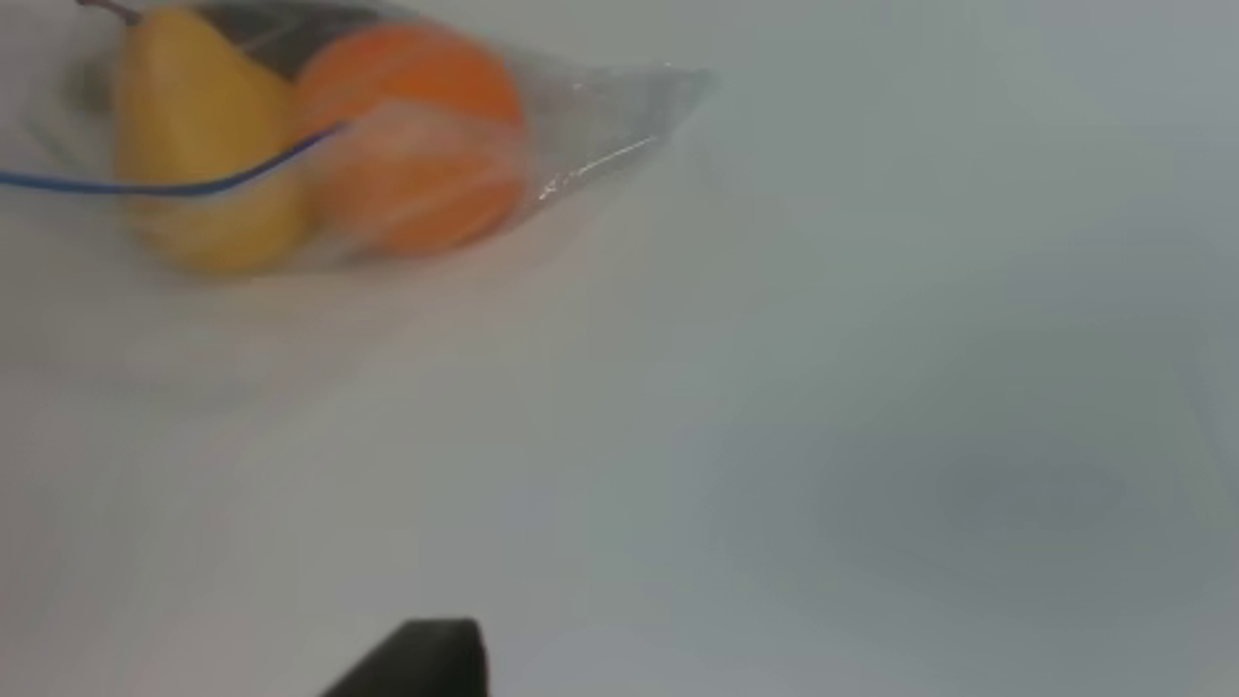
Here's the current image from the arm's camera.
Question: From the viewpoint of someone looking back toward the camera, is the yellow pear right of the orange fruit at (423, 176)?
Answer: yes

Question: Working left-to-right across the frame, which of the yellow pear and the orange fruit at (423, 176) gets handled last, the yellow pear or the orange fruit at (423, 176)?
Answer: the orange fruit

